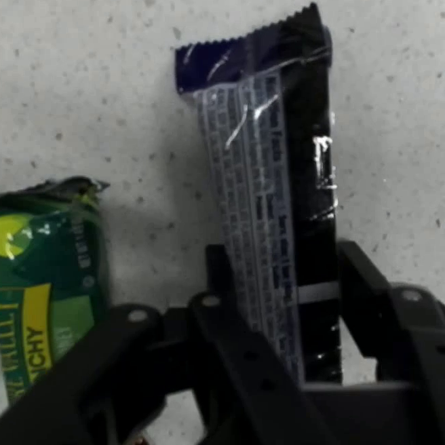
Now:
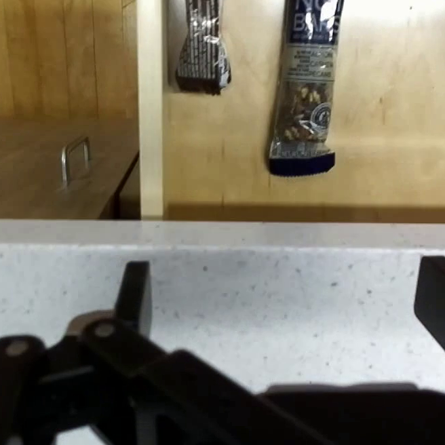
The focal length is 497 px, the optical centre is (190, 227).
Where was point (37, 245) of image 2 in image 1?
out of view
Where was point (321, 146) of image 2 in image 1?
out of view
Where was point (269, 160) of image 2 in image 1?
out of view
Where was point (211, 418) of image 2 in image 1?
on the gripper
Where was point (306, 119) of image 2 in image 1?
out of view
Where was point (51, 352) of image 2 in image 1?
on the gripper
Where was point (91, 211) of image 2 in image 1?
out of view
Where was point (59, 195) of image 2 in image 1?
out of view
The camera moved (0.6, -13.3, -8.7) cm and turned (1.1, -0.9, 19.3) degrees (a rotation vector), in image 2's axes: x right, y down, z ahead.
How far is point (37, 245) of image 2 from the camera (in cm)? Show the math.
In image 1: out of view, so can't triangulate
Depth ≈ 21.3 cm
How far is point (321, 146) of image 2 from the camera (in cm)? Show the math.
In image 1: out of view, so can't triangulate
Depth ≈ 34.3 cm
